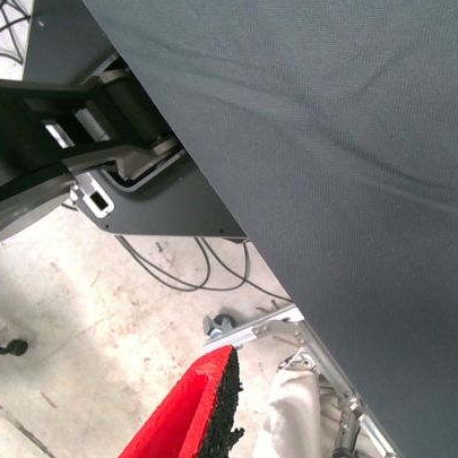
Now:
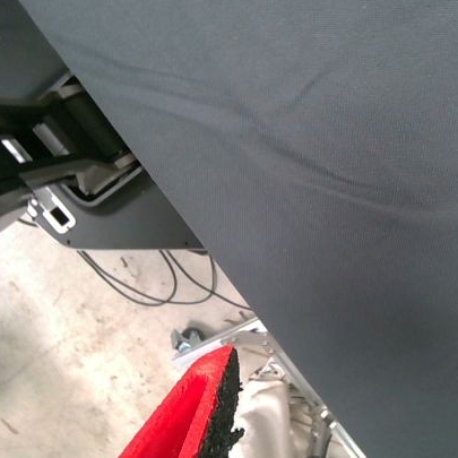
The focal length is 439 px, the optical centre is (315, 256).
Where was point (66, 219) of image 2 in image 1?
[105, 204]
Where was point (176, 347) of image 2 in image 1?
[208, 333]
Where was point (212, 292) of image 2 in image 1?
[244, 279]
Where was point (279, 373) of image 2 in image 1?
[310, 364]
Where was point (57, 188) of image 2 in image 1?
[97, 173]
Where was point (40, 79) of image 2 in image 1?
[84, 63]
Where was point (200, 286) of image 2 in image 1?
[233, 273]
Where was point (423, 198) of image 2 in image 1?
out of view
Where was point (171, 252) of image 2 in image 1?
[205, 239]
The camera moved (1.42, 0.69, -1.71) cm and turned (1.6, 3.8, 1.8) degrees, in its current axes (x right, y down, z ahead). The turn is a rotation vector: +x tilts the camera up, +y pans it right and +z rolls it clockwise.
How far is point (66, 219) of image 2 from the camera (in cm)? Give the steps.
Match in image 1: (105, 204)
Lens distortion: small
Corrected for the turn = (105, 204) rotated by (-1.6, -3.8, -1.8) degrees = (67, 222)
Parallax in y = 222 - 219 = 3 px, too small to triangulate
Estimated depth: about 92.7 cm
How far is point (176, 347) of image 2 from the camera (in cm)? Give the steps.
Match in image 1: (208, 333)
Lens distortion: small
Corrected for the turn = (208, 333) rotated by (-1.6, -3.8, -1.8) degrees = (179, 351)
Parallax in y = 351 - 347 = 4 px, too small to triangulate
Estimated depth: about 140.6 cm
